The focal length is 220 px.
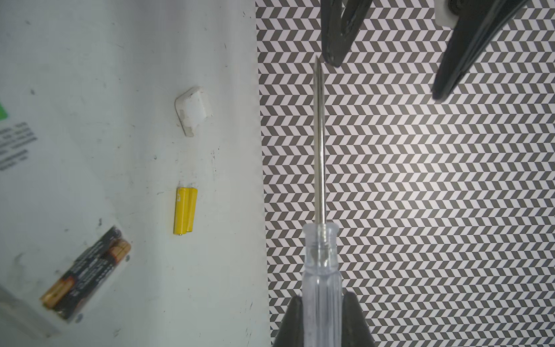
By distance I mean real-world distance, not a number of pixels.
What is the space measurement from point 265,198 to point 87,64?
0.503m

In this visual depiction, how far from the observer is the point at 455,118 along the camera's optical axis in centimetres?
52.8

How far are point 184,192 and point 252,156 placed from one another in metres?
0.288

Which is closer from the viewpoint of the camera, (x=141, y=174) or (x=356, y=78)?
(x=141, y=174)

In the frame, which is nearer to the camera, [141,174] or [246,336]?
[141,174]

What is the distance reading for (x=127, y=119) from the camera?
0.601 ft

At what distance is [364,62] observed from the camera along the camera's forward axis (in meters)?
0.560

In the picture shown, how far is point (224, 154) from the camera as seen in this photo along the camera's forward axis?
1.179 feet

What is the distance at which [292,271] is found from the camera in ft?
2.127

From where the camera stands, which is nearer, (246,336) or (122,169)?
(122,169)

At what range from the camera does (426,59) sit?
0.524 m

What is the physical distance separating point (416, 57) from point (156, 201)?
0.642m

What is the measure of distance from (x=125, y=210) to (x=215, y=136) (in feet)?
0.542

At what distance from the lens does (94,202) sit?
0.517 feet

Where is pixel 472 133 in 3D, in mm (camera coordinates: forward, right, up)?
(523, 530, 105)

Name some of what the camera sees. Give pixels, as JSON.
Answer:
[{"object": "long steel-shafted screwdriver", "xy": [319, 181]}]

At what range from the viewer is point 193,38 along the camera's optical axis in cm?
27.2

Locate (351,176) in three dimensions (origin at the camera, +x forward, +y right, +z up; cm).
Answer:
(59.3, 21.2, -0.9)
